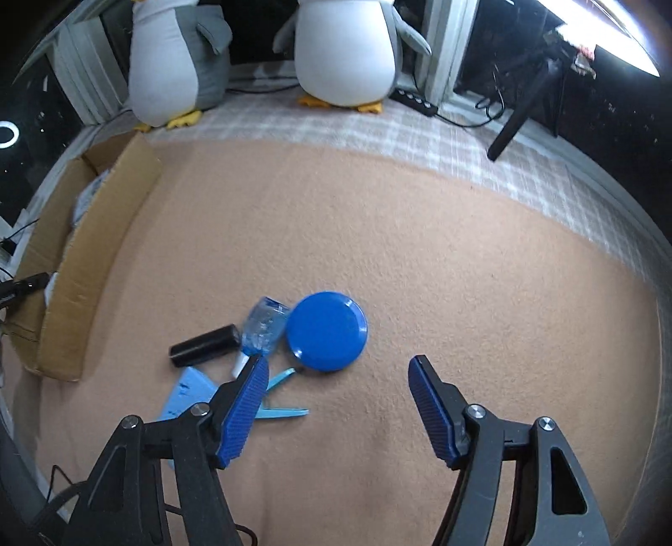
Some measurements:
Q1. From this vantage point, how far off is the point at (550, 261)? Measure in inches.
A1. 7.5

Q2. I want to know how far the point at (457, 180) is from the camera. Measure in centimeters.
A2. 21.9

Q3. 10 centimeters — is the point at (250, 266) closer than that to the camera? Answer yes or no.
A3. No

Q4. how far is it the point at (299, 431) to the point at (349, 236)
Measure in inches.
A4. 5.7

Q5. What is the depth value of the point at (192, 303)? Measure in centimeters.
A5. 17.8

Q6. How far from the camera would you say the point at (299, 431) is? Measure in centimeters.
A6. 14.8

